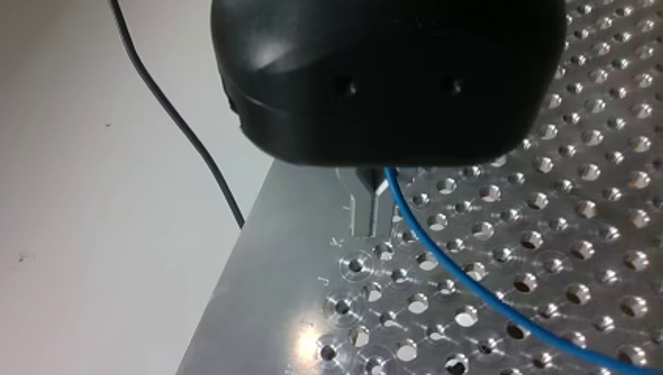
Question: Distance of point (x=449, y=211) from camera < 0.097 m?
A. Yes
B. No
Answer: B

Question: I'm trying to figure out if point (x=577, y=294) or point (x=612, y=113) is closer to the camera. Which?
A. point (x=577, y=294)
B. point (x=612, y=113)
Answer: A

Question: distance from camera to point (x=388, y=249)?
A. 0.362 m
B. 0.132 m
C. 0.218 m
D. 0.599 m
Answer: C

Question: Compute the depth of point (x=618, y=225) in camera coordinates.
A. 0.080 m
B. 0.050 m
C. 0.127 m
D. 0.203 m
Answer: D

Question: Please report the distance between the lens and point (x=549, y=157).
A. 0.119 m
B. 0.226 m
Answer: B

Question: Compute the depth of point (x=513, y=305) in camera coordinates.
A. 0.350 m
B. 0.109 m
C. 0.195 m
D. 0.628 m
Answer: C

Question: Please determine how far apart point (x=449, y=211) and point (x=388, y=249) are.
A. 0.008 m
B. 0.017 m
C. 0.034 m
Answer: C

